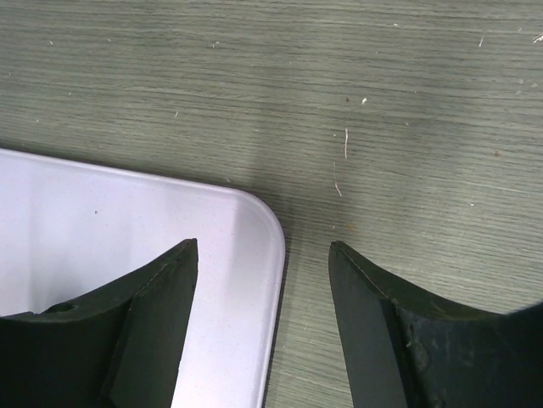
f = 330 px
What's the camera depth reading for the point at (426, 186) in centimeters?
18.3
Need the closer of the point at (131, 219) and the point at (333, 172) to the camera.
point at (333, 172)
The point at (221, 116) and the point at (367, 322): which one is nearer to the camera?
point at (367, 322)
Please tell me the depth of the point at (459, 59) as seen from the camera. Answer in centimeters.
17.1
